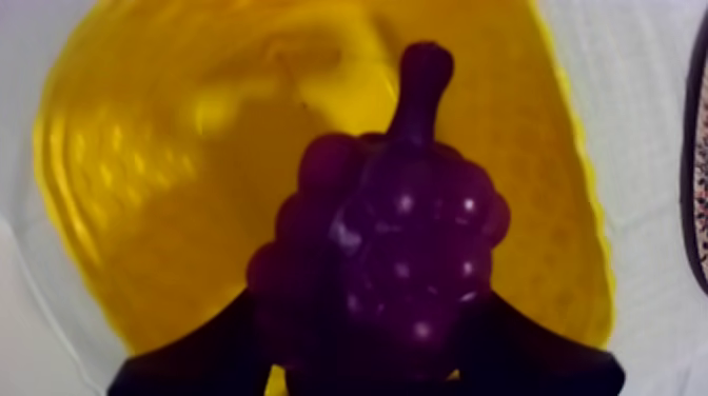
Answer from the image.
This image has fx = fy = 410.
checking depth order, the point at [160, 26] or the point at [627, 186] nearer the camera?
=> the point at [160, 26]
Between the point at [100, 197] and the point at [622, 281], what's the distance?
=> about 33.0 cm
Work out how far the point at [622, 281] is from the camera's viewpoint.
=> about 24.8 cm
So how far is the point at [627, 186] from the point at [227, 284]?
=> about 26.3 cm
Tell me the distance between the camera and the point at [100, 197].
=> about 15.9 cm
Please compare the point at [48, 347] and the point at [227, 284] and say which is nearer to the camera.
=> the point at [227, 284]
